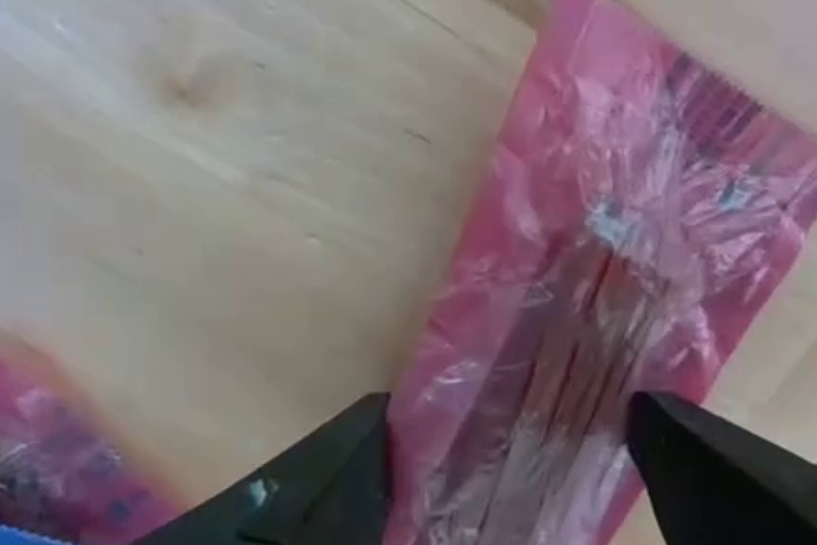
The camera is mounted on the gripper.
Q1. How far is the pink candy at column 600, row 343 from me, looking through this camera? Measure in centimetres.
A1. It's about 9.8 cm away.

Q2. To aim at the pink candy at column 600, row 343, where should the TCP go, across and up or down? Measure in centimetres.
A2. 1.0 cm right and 1.8 cm up, roughly.

